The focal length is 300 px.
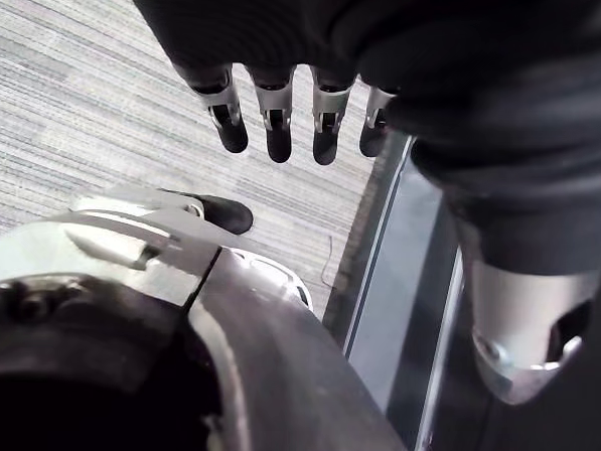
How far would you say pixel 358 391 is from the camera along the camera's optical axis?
11.8 cm

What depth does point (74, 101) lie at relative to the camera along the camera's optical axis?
543 mm

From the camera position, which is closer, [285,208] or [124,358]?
[124,358]

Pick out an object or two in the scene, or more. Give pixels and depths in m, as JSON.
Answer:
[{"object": "grey plank floor", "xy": [105, 101], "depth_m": 0.555}]

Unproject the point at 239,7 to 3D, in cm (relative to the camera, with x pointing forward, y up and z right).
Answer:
(7.0, 4.9, -1.4)

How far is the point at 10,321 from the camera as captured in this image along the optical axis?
9.9 cm

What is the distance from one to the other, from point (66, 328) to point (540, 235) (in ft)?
0.444

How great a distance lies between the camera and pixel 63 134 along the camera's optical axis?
21.13 inches

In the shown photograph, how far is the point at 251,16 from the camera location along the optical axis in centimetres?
7.3

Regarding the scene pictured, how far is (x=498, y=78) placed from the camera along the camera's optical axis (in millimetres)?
49

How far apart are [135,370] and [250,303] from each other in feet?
0.143

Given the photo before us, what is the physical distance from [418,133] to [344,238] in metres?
0.606

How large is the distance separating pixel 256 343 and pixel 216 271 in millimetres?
40

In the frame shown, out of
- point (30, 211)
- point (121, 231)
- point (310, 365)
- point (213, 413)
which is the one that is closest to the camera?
point (213, 413)

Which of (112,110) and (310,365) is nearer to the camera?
(310,365)

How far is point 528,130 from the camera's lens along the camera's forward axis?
51mm

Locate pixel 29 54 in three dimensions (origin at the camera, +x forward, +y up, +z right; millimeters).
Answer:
(526, 283, -448)

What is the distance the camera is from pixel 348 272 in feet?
2.186
